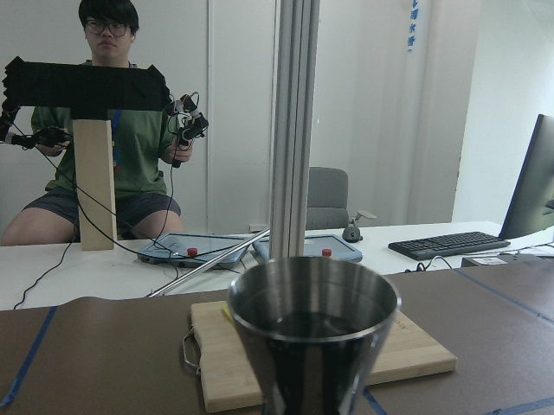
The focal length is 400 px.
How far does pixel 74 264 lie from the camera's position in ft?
3.687

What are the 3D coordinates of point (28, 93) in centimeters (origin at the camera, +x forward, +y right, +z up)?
(111.2, -69.1, 32.2)

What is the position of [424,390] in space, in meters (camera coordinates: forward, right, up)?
(0.494, 0.181, -0.222)

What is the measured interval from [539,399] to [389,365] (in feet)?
0.586

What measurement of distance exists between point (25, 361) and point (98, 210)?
2.527ft

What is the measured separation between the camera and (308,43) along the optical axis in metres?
0.675

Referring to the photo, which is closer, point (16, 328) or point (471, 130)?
point (16, 328)

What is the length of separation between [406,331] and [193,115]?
0.992 metres

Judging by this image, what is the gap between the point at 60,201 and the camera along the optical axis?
1.466m

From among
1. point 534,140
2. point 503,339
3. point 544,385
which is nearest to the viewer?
point 544,385

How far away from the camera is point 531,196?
1033 mm

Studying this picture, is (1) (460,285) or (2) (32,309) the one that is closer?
(2) (32,309)

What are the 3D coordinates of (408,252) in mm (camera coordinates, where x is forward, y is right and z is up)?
(1315, 427, -138)

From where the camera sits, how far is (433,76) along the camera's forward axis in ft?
8.348

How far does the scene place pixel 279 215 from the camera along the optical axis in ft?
2.391

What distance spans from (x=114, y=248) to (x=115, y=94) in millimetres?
468

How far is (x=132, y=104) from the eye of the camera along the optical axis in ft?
3.899

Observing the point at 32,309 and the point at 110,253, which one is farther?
the point at 110,253

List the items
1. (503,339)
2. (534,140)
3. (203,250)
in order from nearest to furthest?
(503,339) < (534,140) < (203,250)

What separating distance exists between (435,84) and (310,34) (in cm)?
214.0

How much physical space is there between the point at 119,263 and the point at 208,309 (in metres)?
0.615

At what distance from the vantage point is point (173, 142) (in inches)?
66.59

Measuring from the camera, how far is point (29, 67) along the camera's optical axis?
1.098 metres
